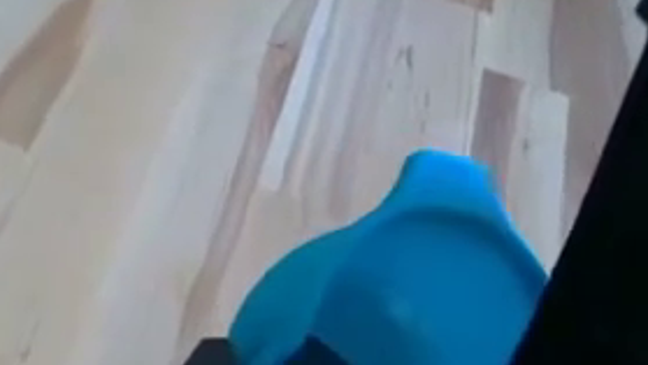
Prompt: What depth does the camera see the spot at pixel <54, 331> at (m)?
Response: 0.261 m.

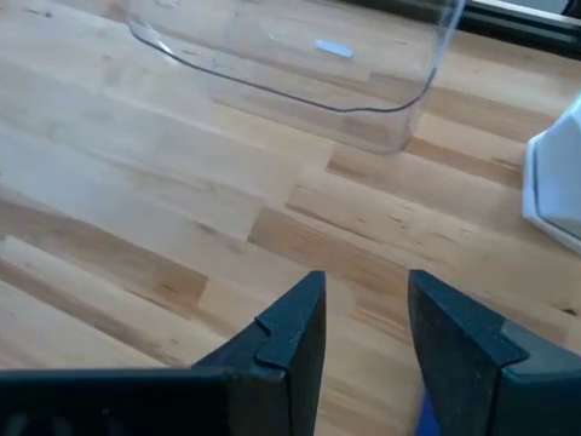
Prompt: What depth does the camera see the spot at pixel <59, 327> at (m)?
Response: 0.409 m.

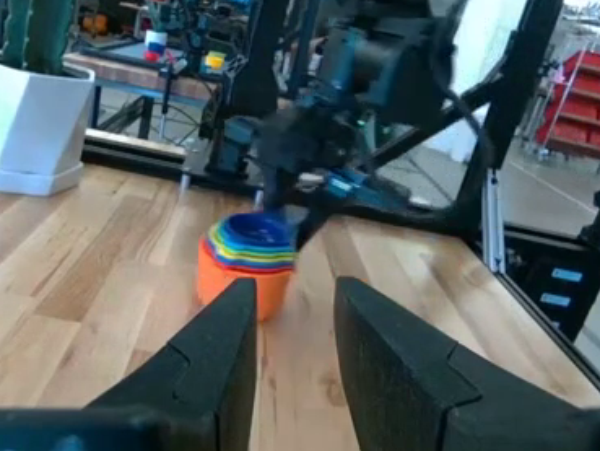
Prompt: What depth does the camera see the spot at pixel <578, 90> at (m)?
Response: 5.000 m.

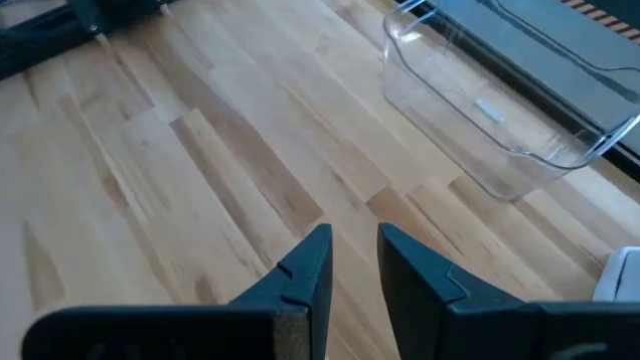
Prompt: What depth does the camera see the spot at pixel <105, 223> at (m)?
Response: 0.381 m.

